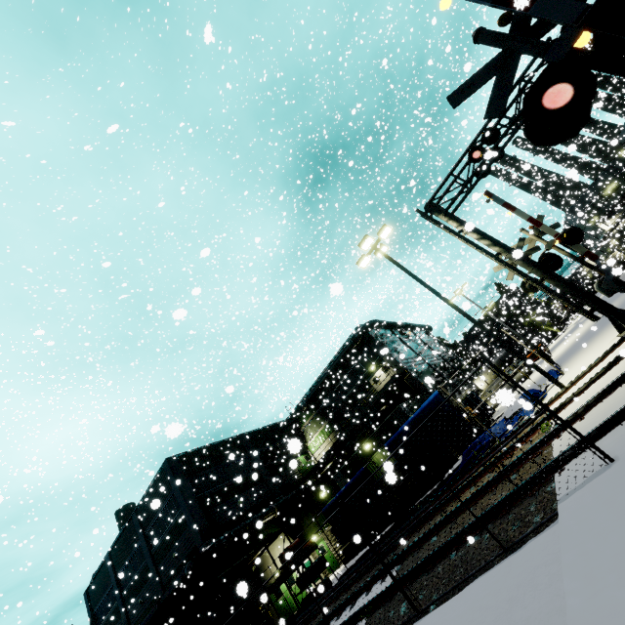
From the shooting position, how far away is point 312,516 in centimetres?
2784

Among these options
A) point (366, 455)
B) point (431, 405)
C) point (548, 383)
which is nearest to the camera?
point (431, 405)

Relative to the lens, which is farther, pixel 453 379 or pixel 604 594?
pixel 453 379

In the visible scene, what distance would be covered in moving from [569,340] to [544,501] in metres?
28.5

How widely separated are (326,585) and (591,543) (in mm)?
19813

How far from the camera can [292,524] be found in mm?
28938

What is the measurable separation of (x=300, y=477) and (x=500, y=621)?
111 ft

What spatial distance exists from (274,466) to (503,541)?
105 feet

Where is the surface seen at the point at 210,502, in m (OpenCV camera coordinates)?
(-8.70, 16.20, 26.66)

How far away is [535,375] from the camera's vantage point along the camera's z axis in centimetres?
2750

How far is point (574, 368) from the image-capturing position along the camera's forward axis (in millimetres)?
12922

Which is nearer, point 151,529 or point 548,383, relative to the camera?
point 548,383

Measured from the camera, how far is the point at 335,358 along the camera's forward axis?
3506 centimetres

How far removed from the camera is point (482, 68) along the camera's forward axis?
4816 millimetres

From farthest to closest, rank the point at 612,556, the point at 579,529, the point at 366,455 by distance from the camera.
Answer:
the point at 366,455
the point at 579,529
the point at 612,556

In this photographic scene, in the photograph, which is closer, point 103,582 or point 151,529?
point 151,529

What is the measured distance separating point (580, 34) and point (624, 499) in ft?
18.0

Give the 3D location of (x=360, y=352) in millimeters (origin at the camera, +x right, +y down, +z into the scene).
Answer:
(5390, 4410, 34844)

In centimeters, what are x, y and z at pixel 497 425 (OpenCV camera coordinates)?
(856, 522, 1445)

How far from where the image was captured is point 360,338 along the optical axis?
3344 centimetres

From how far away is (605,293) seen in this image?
1186 centimetres

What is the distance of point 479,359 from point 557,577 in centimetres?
7180

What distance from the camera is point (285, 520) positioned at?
2911 centimetres
